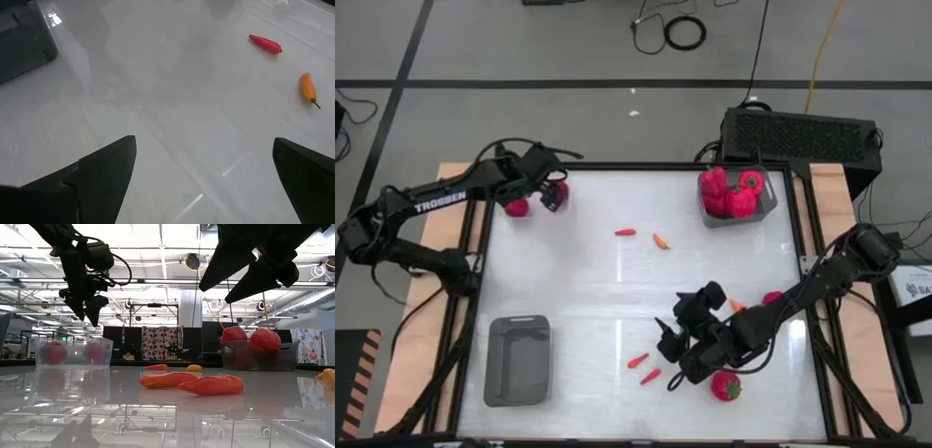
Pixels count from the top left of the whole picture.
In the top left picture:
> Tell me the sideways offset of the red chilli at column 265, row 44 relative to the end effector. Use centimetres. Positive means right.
+11.1
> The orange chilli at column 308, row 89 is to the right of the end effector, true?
Yes.
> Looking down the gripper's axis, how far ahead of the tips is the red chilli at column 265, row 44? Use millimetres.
244
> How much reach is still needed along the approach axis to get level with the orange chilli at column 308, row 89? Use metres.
0.171
